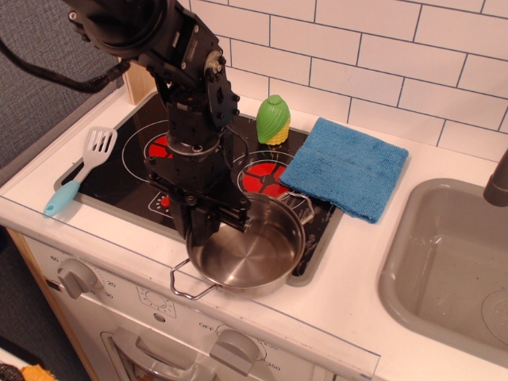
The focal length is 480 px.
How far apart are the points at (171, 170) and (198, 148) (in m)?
0.058
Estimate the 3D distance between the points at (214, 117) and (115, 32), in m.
0.111
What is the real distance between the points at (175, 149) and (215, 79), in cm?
6.5
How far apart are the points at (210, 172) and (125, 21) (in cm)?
17.4
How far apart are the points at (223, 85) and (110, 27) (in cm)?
10.8
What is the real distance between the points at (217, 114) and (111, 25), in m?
0.116
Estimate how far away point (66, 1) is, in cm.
21.5
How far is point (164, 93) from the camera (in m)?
0.342
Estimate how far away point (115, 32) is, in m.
0.233
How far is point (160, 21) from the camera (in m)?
0.232
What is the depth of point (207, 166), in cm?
37.2
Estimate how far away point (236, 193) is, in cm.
38.6
